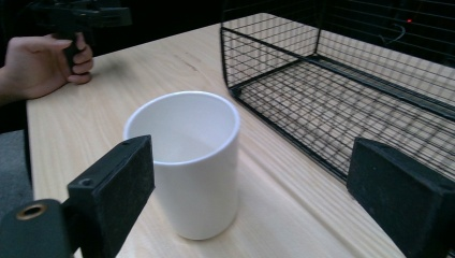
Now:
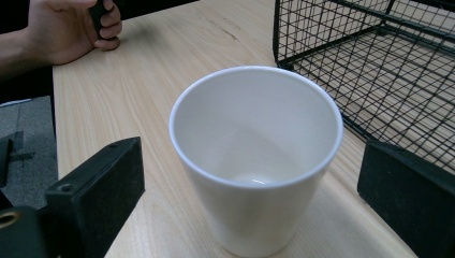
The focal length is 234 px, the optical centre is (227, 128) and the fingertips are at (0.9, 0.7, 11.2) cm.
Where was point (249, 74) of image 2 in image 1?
[191, 97]
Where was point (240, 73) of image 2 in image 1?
[184, 96]
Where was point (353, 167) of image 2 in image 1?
[285, 166]
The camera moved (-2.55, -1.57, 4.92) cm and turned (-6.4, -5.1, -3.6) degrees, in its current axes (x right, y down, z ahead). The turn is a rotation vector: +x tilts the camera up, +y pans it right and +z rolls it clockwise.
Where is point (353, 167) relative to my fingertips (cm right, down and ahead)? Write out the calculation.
Same point in image 1: (285, 166)
Lens distortion: small
Corrected for the turn = (285, 166) rotated by (6.4, 5.1, 3.6) degrees = (305, 144)
Shift in x = 305 - 353 = -48 px
Pixels from centre = 305 - 227 = 78 px
Depth = (focal length * move right - pixels from centre * move ahead) / shift = (234 * (-2.55) - 78 * 4.92) / (-48) = (-596.7 - 383.76) / (-48) = -980.46 / (-48) = 20.4 cm
Right of the camera = (x - centre x) * depth / focal length = (353 - 227) * 20.4 / 234 = 11.0 cm
Down from the camera = (y - centre y) * depth / focal length = (167 - 128) * 20.4 / 234 = 3.4 cm
Offset = (right, down, depth) - fingertips = (11.0, 3.4, 20.4) - (0.9, 0.7, 11.2) = (10.1, 2.7, 9.2) cm
Between the fingers? no
